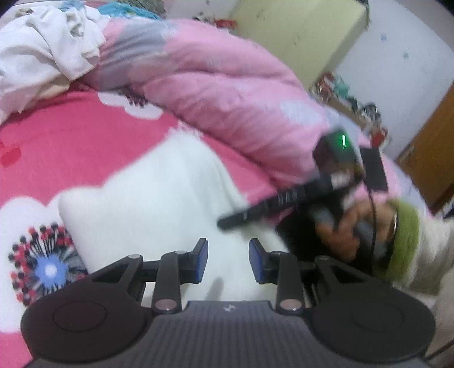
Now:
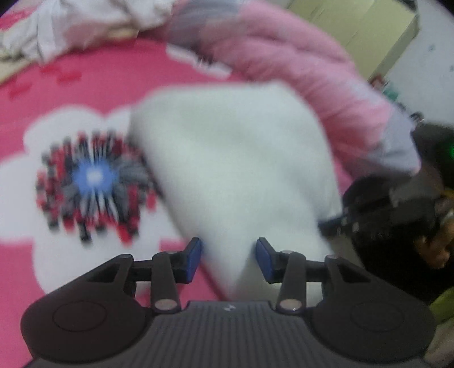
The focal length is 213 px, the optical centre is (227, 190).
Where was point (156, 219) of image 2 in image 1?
hidden
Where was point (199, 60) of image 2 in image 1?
[131, 103]
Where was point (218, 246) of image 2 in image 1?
hidden
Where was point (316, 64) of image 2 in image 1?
[247, 92]
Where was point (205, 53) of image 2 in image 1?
[136, 94]
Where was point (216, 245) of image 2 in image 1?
hidden
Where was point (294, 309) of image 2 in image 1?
on the gripper
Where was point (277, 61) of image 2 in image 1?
[206, 96]
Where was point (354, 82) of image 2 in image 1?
[289, 104]
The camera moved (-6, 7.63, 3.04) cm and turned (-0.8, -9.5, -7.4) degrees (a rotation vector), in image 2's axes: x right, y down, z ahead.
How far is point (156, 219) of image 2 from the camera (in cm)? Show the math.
Same point in image 1: hidden, so can't triangulate
Estimated depth ≈ 17.4 cm
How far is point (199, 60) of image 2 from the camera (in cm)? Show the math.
Same point in image 1: (131, 103)
Lens distortion: too large to triangulate
Estimated depth ≈ 45.9 cm
